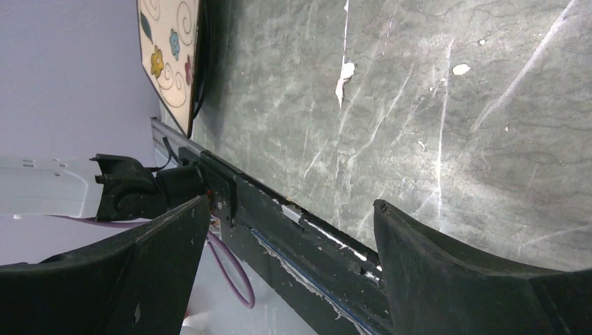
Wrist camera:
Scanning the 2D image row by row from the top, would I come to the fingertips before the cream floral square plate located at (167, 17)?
No.
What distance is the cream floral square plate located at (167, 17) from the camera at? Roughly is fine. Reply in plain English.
The depth is 395 millimetres.
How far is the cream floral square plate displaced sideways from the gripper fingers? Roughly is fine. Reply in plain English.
My estimate is 172 millimetres to the left.
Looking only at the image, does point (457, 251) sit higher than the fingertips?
No.
